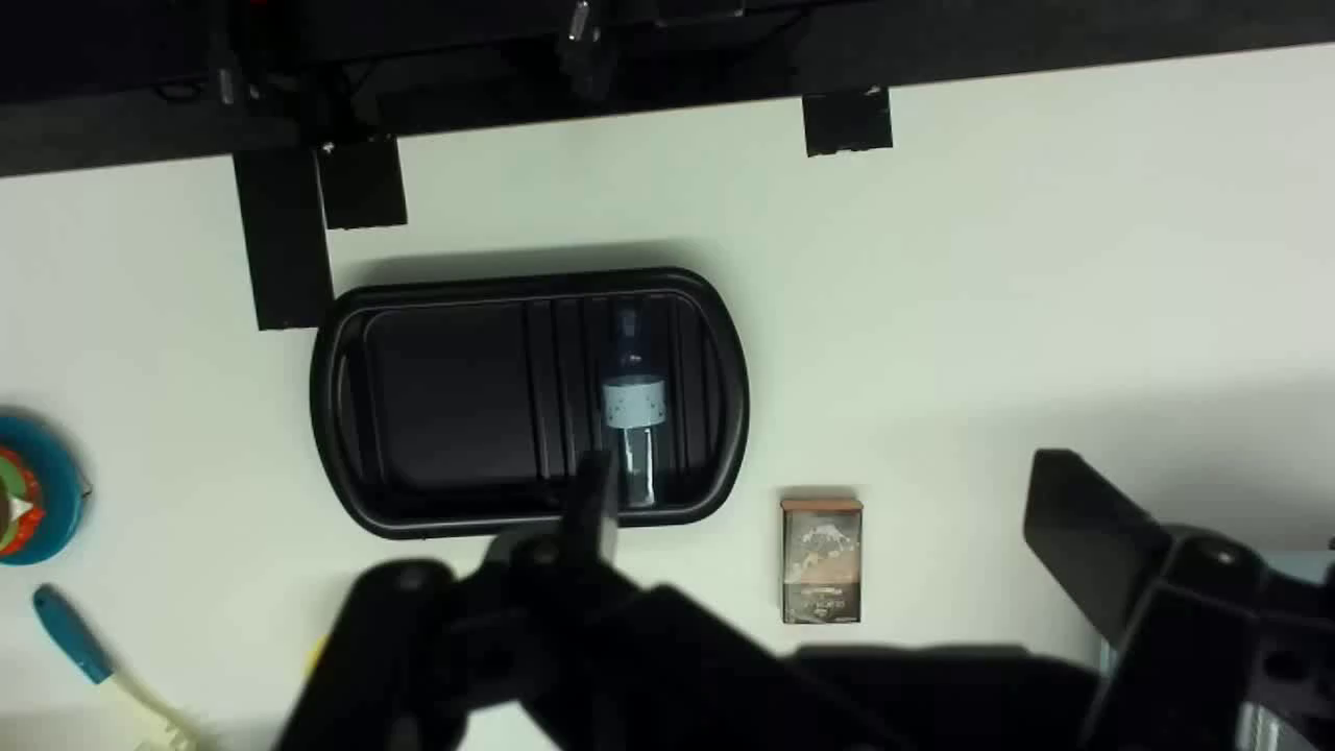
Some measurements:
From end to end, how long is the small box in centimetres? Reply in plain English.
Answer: I'd say 8.0 centimeters.
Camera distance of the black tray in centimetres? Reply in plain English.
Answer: Maybe 47.2 centimeters.
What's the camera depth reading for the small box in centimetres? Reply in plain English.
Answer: It's about 47.0 centimeters away.
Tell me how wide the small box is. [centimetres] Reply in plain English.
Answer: Around 4.8 centimeters across.
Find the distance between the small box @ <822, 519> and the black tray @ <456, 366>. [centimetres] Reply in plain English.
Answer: I'd say 24.4 centimeters.
